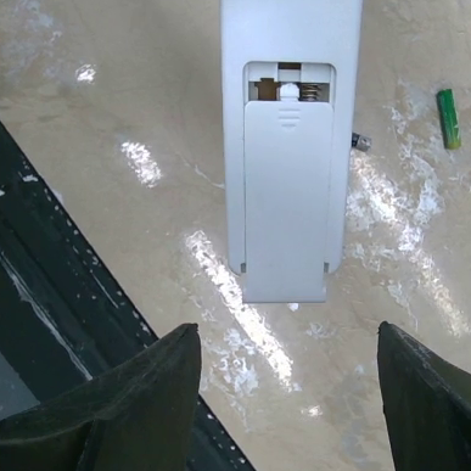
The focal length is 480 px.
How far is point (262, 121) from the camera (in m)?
0.13
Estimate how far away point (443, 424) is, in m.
0.08
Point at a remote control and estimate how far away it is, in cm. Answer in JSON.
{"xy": [290, 49], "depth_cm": 11.9}
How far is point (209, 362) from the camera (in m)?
0.39
